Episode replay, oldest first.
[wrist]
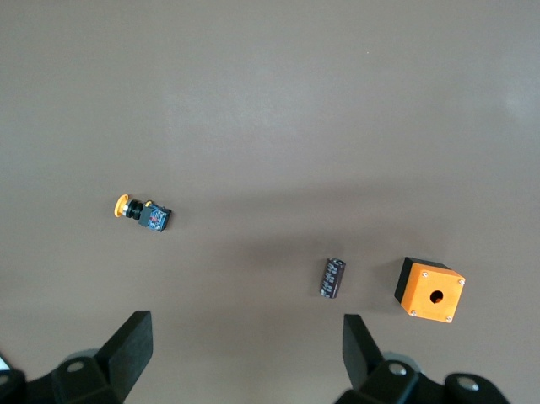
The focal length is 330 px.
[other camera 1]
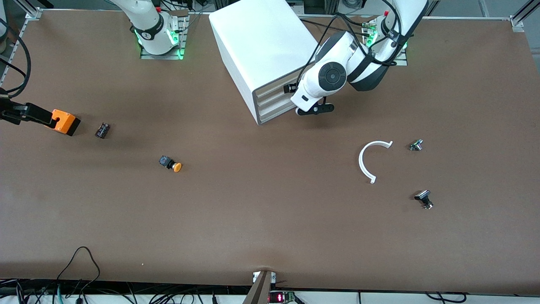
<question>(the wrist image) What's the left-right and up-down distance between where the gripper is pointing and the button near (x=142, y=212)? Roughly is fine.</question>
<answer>Left 0.19 m / up 0.00 m.</answer>
